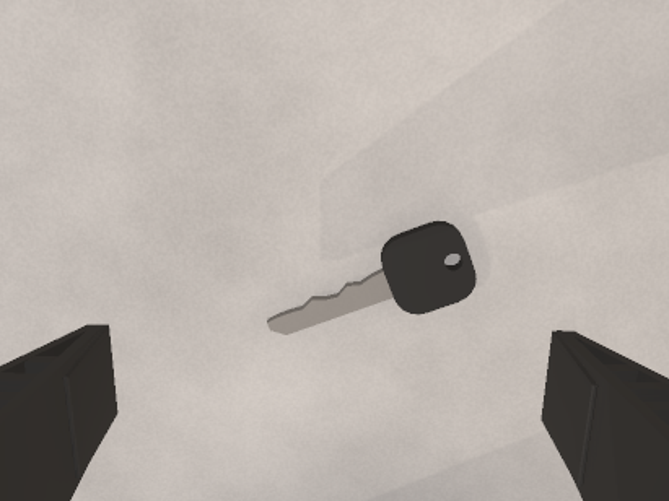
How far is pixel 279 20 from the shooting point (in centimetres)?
13.1

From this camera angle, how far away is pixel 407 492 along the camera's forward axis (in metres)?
0.167

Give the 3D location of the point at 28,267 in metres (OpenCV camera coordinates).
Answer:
(-0.070, 0.004, 0.148)

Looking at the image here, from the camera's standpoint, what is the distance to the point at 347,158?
0.140 m

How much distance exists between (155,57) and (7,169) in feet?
0.137

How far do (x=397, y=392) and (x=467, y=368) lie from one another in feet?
0.058

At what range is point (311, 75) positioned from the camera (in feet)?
0.440

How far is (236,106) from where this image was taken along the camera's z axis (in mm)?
136

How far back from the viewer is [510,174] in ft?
0.461

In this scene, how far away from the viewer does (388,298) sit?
14.7 centimetres

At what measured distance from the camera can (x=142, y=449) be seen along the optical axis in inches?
6.43

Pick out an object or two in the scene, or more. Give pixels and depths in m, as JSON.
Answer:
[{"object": "key", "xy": [397, 278], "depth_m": 0.145}]

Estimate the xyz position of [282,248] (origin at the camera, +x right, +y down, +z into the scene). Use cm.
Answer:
(-1.2, -0.1, 14.6)

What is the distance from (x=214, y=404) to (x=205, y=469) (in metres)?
0.019

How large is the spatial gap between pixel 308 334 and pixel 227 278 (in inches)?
0.91
